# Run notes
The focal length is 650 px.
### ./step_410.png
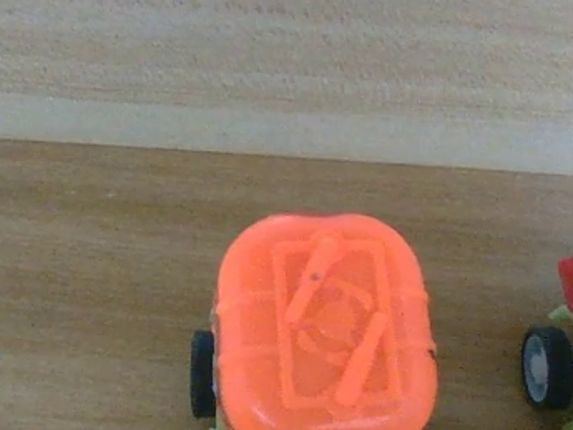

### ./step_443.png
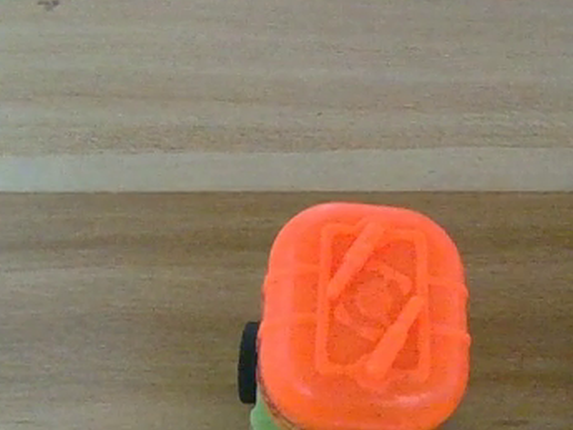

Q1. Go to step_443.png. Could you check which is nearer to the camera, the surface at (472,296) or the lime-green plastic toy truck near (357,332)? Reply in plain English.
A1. The lime-green plastic toy truck near (357,332) is the nearer one.

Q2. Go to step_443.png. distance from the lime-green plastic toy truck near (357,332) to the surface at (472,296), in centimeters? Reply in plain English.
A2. Looks like 4.4 centimeters.

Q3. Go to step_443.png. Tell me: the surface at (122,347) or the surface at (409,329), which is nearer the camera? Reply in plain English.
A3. Pretty sure it's the surface at (409,329).

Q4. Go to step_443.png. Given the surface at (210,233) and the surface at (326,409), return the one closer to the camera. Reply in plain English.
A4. The closer one is the surface at (326,409).

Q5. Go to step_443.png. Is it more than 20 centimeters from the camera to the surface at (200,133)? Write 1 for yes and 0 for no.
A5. 0

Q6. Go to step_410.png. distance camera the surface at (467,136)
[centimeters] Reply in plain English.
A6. It's roughly 12.3 centimeters from the lens.

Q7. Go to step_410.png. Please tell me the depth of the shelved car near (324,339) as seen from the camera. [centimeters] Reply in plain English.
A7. Roughly 7.0 centimeters from the viewpoint.

